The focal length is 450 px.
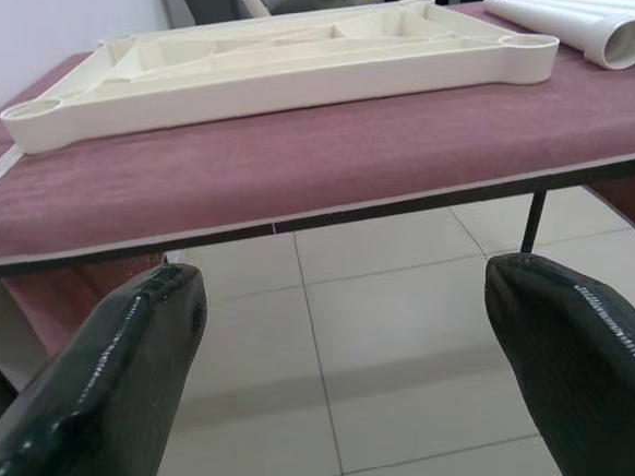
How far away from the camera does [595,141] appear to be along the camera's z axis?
382 millimetres

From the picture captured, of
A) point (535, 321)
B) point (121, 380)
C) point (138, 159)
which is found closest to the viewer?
point (121, 380)

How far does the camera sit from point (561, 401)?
7.2 cm

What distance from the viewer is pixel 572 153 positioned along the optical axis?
37.9 cm

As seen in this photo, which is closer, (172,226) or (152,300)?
(152,300)

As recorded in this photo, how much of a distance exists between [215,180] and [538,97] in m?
0.336

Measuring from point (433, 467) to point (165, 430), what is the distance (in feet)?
3.006

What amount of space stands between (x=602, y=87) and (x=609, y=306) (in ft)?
1.620

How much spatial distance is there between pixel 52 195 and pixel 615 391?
410 mm

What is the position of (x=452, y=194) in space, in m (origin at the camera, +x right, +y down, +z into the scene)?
(0.115, -0.037, 0.382)

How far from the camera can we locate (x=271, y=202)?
1.190 ft

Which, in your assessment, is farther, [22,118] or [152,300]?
[22,118]

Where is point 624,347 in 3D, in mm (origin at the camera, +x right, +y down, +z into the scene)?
(43, 16, 63)

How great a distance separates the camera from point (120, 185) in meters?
0.375

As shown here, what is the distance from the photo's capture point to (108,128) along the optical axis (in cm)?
44.9

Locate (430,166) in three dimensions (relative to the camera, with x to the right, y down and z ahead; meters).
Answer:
(0.095, -0.060, 0.374)

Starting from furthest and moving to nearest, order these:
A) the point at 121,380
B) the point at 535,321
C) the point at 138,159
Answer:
1. the point at 138,159
2. the point at 535,321
3. the point at 121,380

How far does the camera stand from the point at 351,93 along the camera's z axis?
46.9 centimetres

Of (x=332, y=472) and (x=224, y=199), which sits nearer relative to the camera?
(x=224, y=199)

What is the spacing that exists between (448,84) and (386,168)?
0.177 m

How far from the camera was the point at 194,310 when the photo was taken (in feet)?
0.306

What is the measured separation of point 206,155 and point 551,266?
14.22 inches

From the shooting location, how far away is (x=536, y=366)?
80mm
